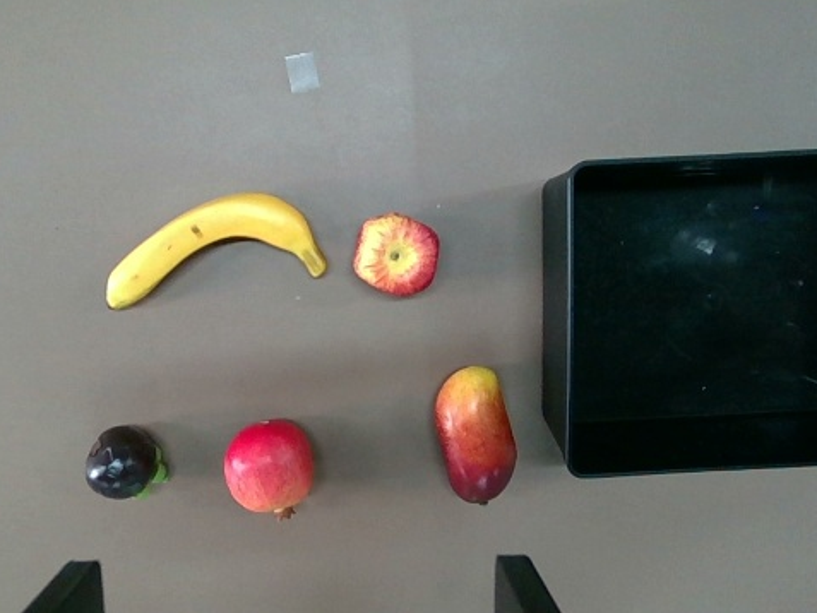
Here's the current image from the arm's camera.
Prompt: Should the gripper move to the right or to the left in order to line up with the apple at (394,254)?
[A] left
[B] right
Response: [B] right

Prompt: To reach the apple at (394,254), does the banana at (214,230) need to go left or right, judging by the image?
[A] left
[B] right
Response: [B] right

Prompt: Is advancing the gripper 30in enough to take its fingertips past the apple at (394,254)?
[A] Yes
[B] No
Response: [A] Yes

